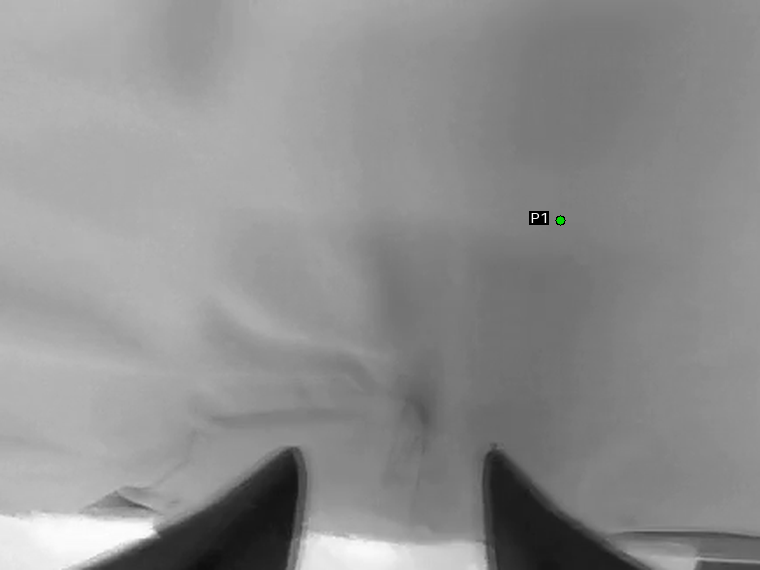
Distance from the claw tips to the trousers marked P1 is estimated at 0.08m.
